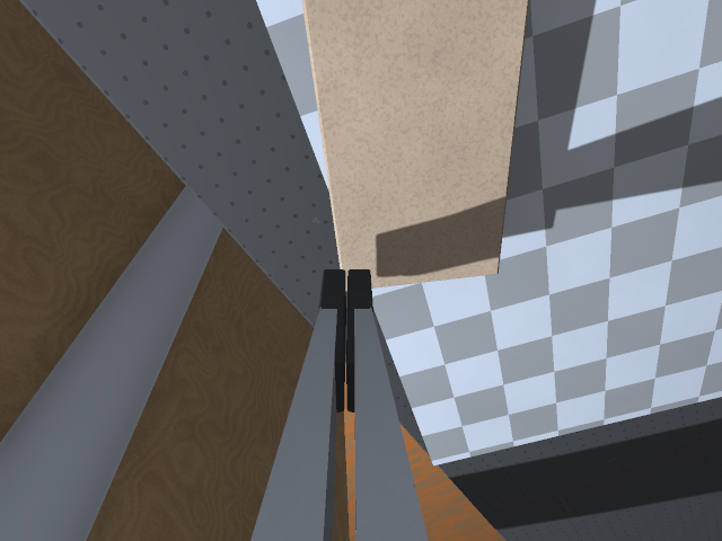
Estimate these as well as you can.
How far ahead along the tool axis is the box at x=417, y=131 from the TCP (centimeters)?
Around 1.4 cm.
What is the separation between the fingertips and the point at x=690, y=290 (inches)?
Around 6.6 in.
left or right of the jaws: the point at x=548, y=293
Right.
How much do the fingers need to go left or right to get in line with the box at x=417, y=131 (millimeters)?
Right by 21 mm.
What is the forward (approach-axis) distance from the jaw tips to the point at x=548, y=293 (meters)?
Around 0.044 m.
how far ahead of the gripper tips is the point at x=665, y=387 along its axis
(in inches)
Around 2.0 in.
